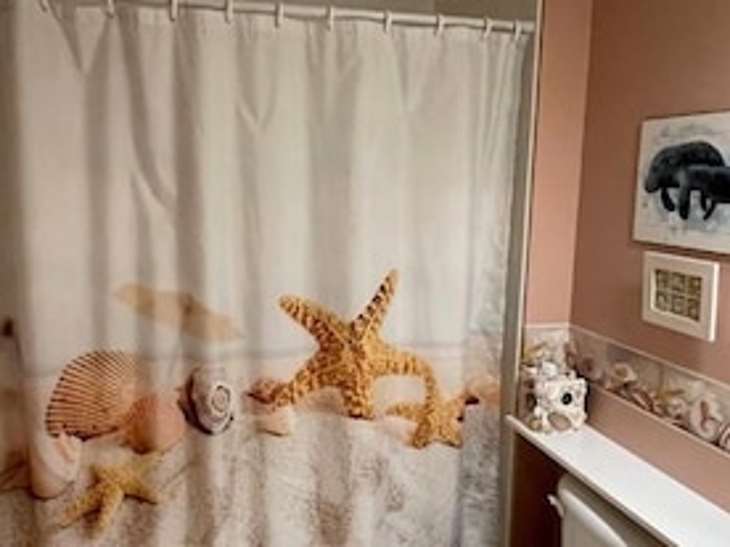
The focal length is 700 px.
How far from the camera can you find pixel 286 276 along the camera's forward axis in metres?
1.82

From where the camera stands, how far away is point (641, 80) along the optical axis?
1725mm

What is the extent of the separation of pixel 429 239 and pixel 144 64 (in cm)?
84

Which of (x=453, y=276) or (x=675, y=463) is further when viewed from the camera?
(x=453, y=276)

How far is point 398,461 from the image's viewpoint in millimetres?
1960

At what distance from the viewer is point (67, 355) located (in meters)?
1.67

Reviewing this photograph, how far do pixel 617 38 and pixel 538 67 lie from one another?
0.66ft

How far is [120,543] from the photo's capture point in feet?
5.82

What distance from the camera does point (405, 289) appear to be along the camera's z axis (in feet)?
6.28

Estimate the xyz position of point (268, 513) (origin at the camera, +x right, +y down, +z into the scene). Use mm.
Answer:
(-263, 656, 1884)

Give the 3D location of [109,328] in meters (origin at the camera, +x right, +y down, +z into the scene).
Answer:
(-0.62, 0.14, 1.69)

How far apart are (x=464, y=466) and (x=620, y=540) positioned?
59 cm

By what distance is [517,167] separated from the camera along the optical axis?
1.98 meters

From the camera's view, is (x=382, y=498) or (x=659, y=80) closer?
(x=659, y=80)

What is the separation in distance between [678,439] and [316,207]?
1.03m

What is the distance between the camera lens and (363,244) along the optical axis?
6.07 feet

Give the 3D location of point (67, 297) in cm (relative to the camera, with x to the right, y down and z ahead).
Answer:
(-71, 6, 166)

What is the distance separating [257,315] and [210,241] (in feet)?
0.74

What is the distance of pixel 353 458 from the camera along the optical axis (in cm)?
191

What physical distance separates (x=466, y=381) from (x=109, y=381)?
0.96m
